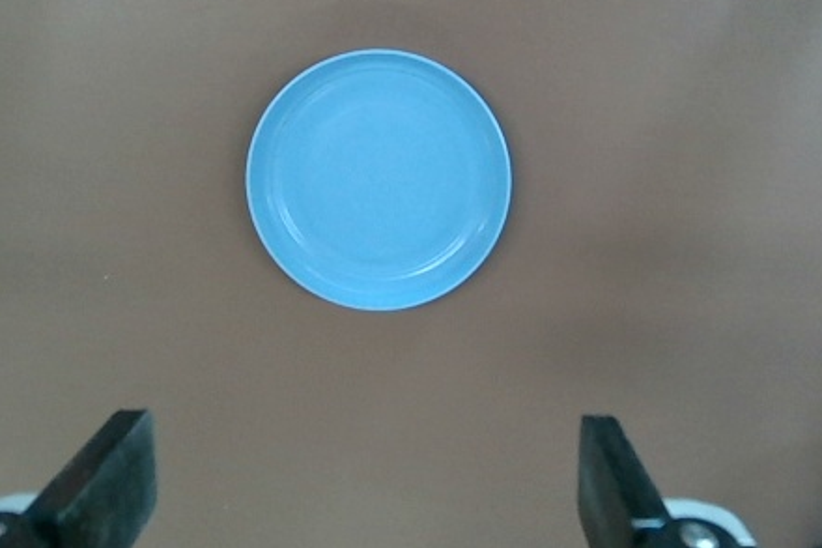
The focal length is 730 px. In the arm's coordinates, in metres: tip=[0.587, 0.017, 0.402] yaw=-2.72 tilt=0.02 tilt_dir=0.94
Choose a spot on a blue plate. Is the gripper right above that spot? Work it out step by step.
Blue plate: pixel (376, 165)
Where the gripper would land: (410, 182)
Error right in the image ≈ -0.026 m
Error up in the image ≈ 0.013 m
Image right, in the arm's axes = (cos(yaw), sin(yaw)) = (cos(-2.72), sin(-2.72)) = (-0.912, -0.409)
Image up, in the arm's axes = (-sin(yaw), cos(yaw)) = (0.409, -0.912)
Move = error right * image right + error up * image up = -0.026 * (-0.912, -0.409) + 0.013 * (0.409, -0.912) = (0.029, -0.001) m
New position = tip + move = (0.587, 0.017) + (0.029, -0.001) = (0.616, 0.016) m
Length of the move = sqrt(0.029^2 + (-0.001)^2) = 0.029 m
Lined up (within 0.02 m)? 0.029 >= 0.02, so no
